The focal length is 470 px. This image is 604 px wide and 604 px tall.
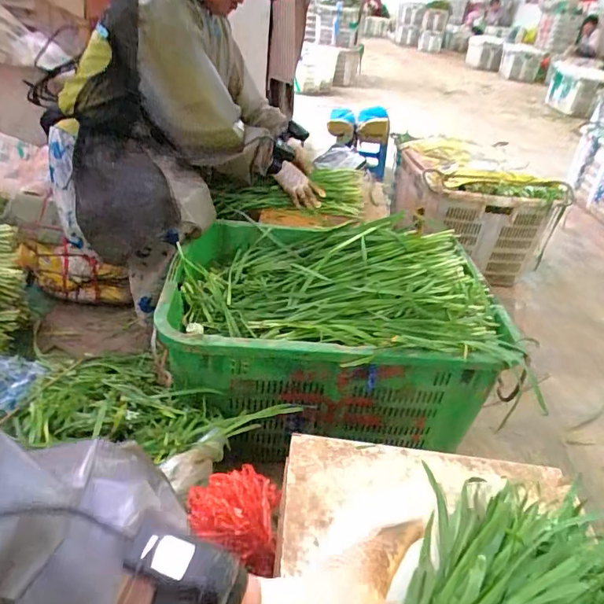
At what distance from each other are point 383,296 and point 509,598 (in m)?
0.575

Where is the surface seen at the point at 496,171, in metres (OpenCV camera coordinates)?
(0.706, -0.472, 1.711)

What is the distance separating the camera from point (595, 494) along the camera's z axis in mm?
1050

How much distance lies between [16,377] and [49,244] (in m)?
0.567

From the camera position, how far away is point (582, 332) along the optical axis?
1549mm

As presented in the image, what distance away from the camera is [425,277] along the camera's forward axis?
972mm

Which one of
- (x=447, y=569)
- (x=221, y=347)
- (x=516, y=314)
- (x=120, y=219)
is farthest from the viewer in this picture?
(x=516, y=314)

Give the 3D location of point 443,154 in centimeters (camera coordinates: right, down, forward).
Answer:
(52.1, -54.4, 174.1)

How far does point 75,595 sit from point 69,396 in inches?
22.29

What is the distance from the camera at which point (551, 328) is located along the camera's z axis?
5.187 ft

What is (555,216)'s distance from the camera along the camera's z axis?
5.411 feet

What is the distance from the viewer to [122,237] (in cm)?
110.6

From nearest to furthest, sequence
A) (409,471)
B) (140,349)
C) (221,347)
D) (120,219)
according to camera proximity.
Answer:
(409,471)
(221,347)
(120,219)
(140,349)

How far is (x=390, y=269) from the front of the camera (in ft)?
3.310

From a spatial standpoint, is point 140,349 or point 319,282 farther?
point 140,349

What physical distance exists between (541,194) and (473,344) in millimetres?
990

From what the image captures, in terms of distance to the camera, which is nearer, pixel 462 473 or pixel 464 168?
pixel 462 473

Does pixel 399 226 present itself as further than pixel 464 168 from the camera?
No

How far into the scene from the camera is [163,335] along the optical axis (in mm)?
781

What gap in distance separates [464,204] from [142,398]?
3.925ft

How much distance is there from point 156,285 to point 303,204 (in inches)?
19.45

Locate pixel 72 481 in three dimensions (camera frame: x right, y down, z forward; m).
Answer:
(-0.162, 0.127, 0.334)

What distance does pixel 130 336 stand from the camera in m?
1.340
